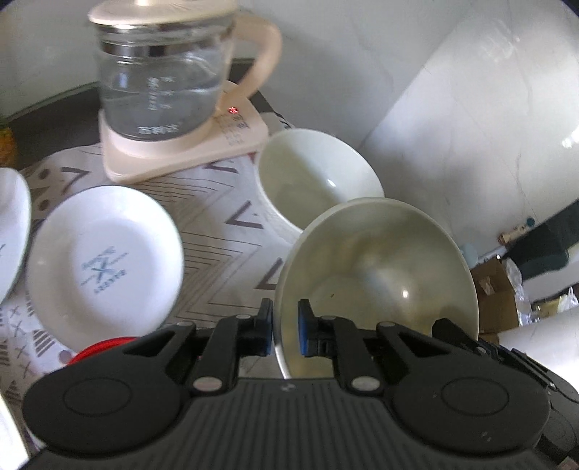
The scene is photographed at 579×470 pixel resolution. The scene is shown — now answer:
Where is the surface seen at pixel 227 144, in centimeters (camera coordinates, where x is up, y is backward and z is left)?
(12.1, -31.6, 7.3)

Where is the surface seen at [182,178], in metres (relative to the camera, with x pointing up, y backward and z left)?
(0.076, -0.301, 0.124)

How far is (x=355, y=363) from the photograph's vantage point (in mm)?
69

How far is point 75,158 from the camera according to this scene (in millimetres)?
254

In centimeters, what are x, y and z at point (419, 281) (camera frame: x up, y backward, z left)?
(-3.1, -18.8, -10.2)

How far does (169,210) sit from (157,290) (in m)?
0.092

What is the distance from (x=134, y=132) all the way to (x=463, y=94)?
0.798m

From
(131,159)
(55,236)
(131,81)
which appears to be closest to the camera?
(131,81)

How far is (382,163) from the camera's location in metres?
0.908

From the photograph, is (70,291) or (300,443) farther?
(70,291)

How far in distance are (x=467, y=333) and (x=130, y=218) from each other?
32.1cm

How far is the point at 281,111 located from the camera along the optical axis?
58.2 cm

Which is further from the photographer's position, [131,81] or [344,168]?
[344,168]

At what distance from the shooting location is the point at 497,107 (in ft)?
1.601

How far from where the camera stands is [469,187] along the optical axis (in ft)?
2.162

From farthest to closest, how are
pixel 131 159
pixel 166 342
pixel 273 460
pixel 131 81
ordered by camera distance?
pixel 131 159 → pixel 131 81 → pixel 166 342 → pixel 273 460

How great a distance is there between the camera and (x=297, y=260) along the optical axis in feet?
0.496

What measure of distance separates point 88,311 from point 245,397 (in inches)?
9.54

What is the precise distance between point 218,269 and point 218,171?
0.128m

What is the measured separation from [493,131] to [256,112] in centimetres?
64.5

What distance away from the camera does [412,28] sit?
1.464 ft

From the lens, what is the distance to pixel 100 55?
0.163 meters

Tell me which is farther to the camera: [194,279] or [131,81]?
[194,279]
